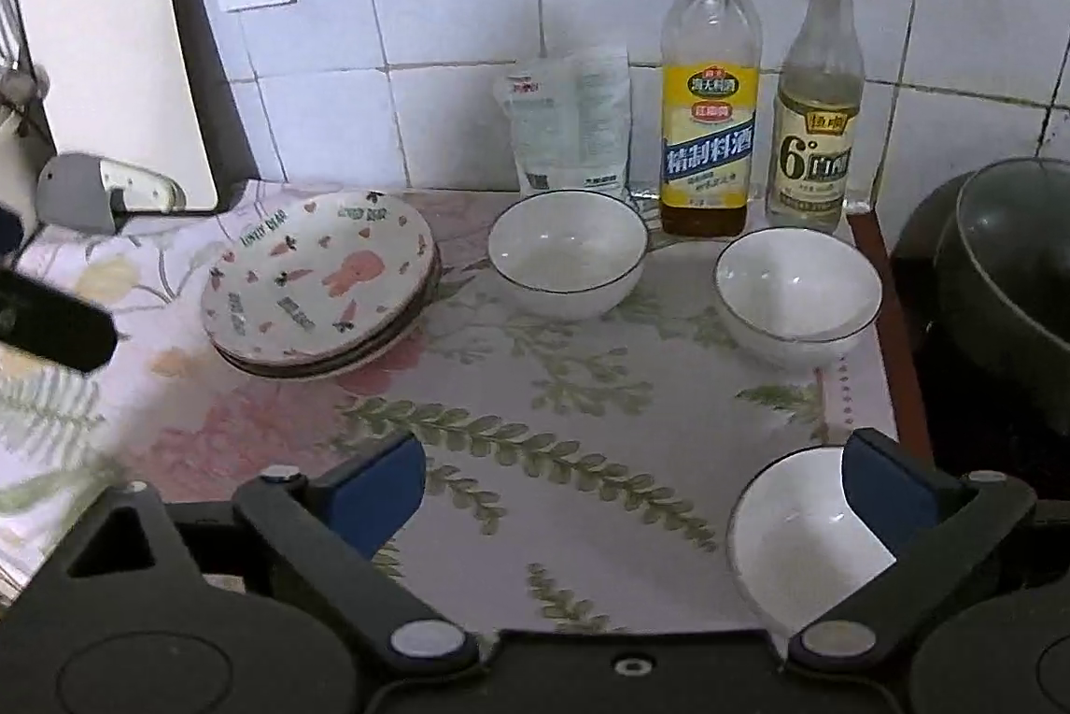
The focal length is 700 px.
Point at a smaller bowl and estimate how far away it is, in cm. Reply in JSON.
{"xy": [567, 255], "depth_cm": 54.0}
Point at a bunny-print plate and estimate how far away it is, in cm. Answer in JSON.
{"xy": [323, 272], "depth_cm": 52.7}
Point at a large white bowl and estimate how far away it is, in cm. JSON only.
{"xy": [800, 550], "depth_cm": 36.8}
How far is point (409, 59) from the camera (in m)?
0.568
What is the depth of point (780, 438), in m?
0.433
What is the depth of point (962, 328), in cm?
43.9
